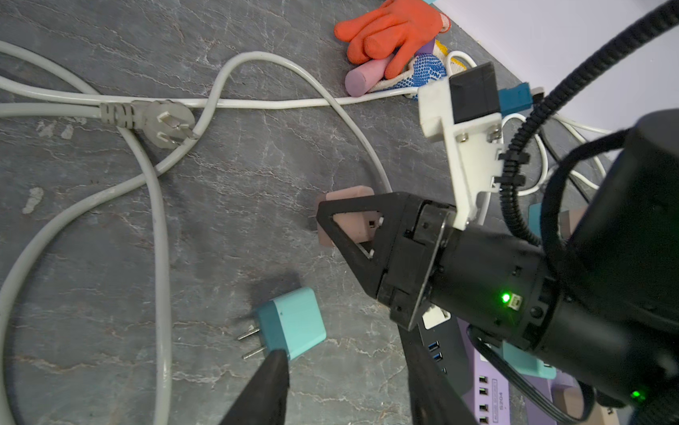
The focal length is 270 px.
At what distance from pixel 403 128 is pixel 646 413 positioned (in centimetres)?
29.5

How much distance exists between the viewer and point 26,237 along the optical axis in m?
0.172

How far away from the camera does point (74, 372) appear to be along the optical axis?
0.167m

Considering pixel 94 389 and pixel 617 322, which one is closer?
pixel 617 322

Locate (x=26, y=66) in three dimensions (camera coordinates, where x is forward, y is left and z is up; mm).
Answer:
(193, 220, 95)

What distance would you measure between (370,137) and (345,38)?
4.18 inches

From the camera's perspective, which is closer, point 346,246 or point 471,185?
point 471,185

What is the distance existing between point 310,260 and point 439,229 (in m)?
0.134

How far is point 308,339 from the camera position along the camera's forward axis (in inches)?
8.03

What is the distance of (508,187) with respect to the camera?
0.142 meters

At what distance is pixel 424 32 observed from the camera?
338mm

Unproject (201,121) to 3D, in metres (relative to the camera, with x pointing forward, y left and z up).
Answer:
(0.213, 0.108, 0.066)

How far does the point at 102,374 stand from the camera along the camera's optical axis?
17.2cm

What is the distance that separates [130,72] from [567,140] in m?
0.718

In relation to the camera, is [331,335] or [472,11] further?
[472,11]

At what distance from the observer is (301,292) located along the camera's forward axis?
21.3cm

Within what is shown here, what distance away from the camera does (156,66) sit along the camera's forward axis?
0.230 meters

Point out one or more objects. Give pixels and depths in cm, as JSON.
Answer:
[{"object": "teal plug", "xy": [291, 324], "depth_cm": 20.0}, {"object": "black strip", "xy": [440, 349], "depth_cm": 24.7}, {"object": "purple strip", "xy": [491, 394], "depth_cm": 25.9}]
